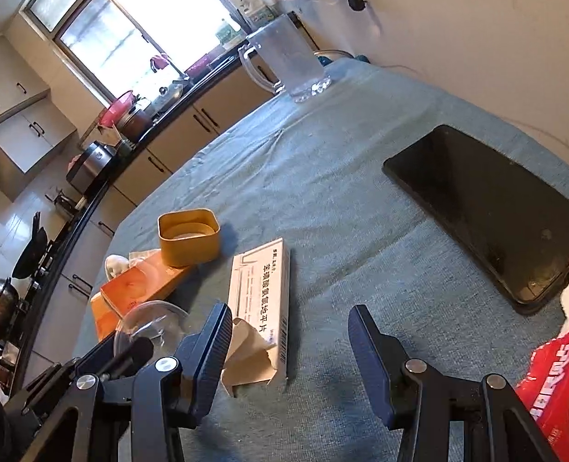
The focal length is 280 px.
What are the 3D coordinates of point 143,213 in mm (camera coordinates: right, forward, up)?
(-324, 591, 42)

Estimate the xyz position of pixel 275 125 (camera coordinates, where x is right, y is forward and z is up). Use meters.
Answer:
(-0.015, 0.443, 0.174)

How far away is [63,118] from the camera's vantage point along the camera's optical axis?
157.0 centimetres

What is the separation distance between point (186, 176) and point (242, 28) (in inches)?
61.78

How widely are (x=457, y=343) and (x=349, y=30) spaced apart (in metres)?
0.89

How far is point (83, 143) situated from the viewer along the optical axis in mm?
1773

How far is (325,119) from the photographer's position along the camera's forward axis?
1.153ft

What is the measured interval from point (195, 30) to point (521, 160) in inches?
81.77

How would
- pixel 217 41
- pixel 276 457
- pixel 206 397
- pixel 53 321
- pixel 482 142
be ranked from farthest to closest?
pixel 217 41 > pixel 53 321 > pixel 482 142 > pixel 276 457 > pixel 206 397

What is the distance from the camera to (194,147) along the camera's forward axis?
1.48 m

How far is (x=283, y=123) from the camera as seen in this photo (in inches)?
16.64

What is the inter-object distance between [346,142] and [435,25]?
0.31 meters

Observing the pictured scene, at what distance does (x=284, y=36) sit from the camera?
0.38 meters

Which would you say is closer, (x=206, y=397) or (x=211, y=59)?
(x=206, y=397)

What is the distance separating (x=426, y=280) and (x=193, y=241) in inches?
8.15

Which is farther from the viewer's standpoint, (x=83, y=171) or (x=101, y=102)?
(x=101, y=102)

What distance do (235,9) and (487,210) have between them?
6.390 ft

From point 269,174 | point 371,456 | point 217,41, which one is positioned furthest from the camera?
point 217,41

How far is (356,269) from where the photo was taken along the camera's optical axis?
0.18 meters

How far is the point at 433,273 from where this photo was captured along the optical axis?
0.482ft

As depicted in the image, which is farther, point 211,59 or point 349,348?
point 211,59

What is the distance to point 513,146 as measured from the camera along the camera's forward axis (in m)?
0.15

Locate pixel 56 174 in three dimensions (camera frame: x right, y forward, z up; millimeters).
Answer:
(-1779, 1639, 450)
